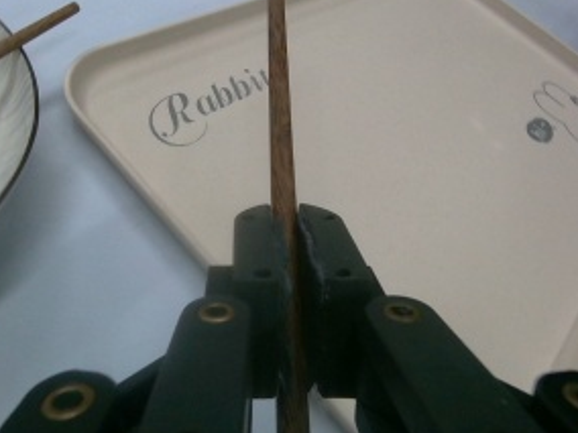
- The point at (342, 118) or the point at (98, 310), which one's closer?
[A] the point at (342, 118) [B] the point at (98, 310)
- [B]
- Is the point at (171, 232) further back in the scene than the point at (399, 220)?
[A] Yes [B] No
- [B]
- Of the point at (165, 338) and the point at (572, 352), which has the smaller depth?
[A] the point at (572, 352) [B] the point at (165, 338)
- [B]
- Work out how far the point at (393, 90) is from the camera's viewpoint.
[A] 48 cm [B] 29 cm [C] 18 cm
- [B]
